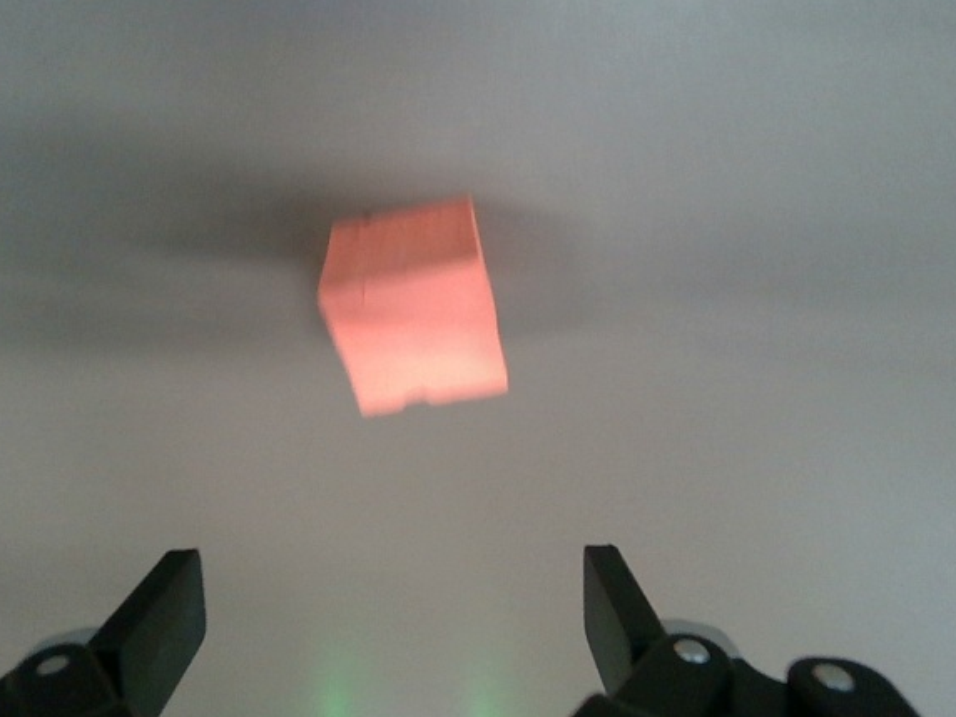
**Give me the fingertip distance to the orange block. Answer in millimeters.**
102 mm

